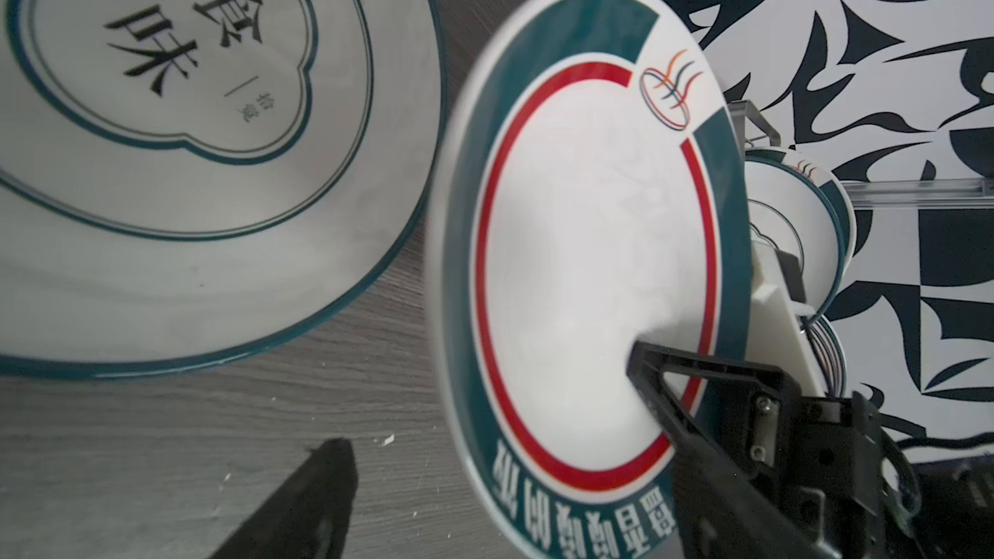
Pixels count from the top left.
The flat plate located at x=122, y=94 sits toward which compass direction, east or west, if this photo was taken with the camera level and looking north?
west
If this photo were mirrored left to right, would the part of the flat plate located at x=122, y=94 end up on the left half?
no
